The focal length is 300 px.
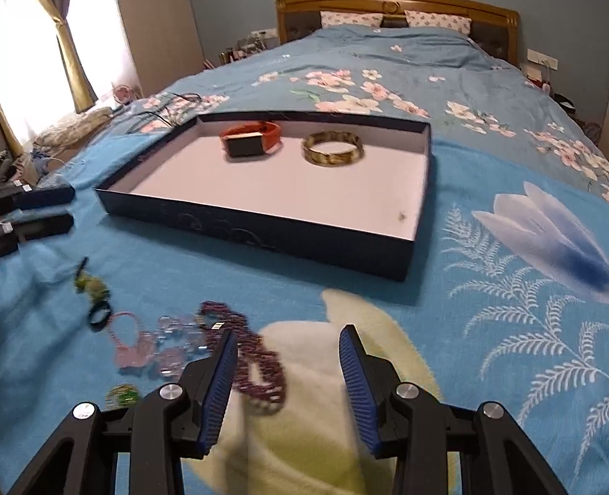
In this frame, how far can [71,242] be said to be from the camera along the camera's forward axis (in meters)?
0.24

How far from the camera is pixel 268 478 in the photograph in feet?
0.32

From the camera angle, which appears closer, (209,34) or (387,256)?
(387,256)

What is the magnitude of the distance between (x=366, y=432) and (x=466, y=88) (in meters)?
1.09

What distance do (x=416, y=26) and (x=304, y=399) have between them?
2102 mm

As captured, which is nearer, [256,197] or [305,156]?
[256,197]

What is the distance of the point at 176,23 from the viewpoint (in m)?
2.00

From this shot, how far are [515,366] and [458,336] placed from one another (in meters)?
0.04

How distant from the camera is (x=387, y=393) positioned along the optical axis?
0.08 metres

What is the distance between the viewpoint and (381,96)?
0.66m

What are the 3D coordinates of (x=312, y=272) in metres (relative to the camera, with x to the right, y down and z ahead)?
(0.005, 0.015, 0.182)

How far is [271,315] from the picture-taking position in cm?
16.2

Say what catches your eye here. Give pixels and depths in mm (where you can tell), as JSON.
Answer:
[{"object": "dark ring", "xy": [99, 314]}, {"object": "tray", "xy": [260, 232], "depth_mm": 188}, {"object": "purple bead strand", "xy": [257, 358]}]

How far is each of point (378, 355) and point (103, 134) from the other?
3.696 feet

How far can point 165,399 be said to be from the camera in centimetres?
6.8

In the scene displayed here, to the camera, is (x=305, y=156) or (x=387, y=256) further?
(x=305, y=156)

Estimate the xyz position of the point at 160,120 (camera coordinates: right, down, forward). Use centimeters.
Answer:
(-45.0, -41.1, 81.3)

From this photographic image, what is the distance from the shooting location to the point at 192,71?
7.854ft
